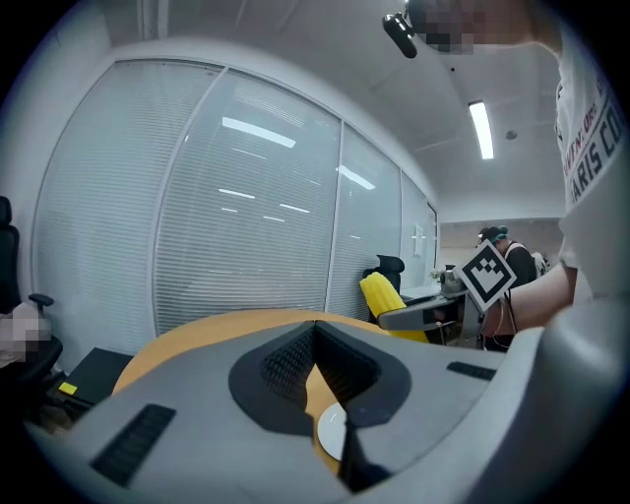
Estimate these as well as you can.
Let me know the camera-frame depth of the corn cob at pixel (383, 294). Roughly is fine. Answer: about 208 mm
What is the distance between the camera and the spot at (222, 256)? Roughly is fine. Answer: about 699 mm
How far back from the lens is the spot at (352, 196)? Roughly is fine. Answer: about 1186 mm
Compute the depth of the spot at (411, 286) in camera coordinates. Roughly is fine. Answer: about 1920 mm
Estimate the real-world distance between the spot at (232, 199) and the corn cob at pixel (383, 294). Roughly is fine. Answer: about 815 mm
